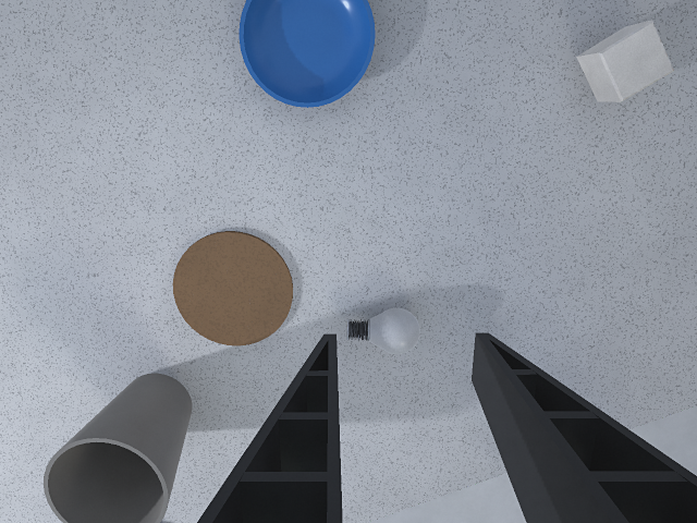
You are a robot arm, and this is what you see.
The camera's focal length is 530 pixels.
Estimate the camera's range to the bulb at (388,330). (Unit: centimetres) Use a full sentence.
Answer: The bulb at (388,330) is at a depth of 39.2 cm.
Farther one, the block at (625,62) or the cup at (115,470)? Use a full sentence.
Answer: Of the two, the block at (625,62) and the cup at (115,470), the farther is the cup.
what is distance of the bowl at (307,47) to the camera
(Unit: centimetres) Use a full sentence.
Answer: The camera is separated from the bowl at (307,47) by 36.0 cm.
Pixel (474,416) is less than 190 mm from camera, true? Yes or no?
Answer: no
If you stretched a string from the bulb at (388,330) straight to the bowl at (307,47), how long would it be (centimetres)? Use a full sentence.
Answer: The 3D distance between the bulb at (388,330) and the bowl at (307,47) comes to 20.6 cm.
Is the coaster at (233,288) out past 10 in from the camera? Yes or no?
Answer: yes
